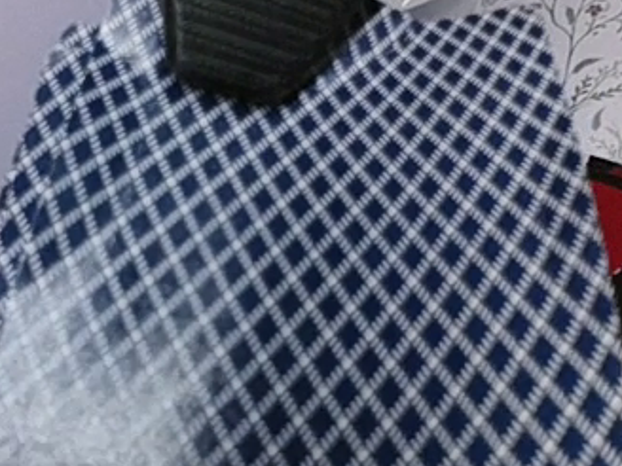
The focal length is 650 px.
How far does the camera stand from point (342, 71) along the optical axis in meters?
0.08

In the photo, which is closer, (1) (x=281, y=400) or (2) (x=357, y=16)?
(1) (x=281, y=400)

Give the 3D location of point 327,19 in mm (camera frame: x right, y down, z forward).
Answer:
(2, -27, 78)

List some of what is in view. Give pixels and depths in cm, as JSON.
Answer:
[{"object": "cards", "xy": [275, 368], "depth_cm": 5.6}]

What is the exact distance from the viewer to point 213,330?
5.8 centimetres

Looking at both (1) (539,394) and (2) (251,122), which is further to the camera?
(2) (251,122)

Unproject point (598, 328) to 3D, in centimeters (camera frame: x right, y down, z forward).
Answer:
(2.6, 0.8, 5.4)

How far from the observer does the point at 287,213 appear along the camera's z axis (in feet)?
0.21

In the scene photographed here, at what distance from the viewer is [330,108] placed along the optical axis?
7.4 cm

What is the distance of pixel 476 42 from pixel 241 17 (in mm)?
29

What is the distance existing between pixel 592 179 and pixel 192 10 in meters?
0.38

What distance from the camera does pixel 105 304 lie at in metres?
0.06

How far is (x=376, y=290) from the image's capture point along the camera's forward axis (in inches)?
2.31

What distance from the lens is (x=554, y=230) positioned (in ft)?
0.20

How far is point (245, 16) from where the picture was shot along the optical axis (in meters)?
0.07

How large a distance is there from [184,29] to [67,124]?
1.9 centimetres
